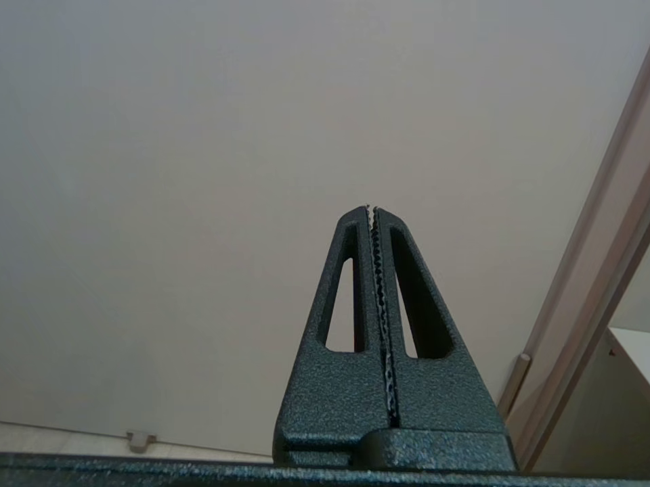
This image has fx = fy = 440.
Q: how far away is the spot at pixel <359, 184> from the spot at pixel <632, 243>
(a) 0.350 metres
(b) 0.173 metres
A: a
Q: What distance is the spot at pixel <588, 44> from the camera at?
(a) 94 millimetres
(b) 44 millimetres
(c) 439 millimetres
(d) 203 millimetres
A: c
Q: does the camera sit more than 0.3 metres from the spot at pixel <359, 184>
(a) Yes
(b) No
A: a
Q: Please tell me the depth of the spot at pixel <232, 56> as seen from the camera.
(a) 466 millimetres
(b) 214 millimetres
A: a
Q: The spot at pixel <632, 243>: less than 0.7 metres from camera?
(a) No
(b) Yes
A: b
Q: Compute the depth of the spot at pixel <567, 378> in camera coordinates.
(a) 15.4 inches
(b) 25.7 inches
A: b
